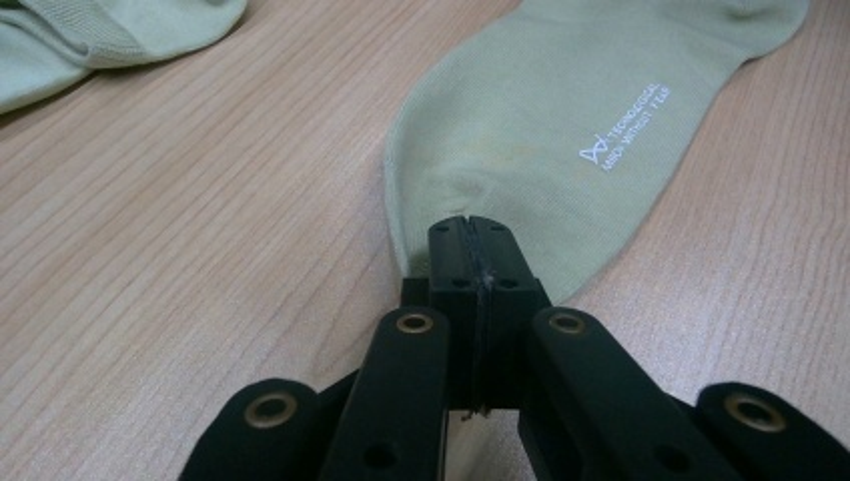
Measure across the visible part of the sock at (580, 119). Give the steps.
Physical span ~ 7.9 cm
Edge pixels: (477, 36), (663, 185)
Span in the image = sqrt((663 - 477)**2 + (185 - 36)**2) = 238 px
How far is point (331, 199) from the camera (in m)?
0.128
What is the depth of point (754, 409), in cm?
5.7
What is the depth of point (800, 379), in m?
0.099
